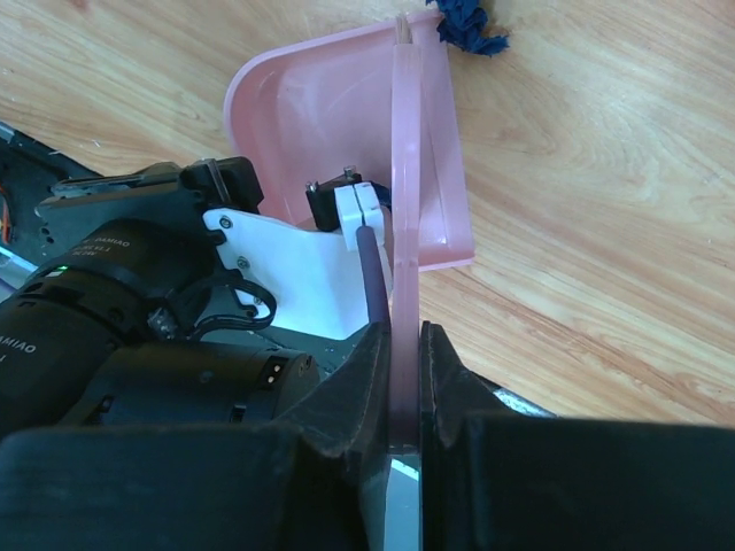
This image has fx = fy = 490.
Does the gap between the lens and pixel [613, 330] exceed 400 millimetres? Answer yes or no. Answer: No
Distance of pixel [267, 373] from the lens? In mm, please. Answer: Roughly 136 millimetres
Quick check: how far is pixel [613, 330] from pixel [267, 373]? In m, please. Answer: Roughly 0.249 metres
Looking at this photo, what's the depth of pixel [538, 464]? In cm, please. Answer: Roughly 3.1 centimetres
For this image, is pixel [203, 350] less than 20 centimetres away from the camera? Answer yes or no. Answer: Yes
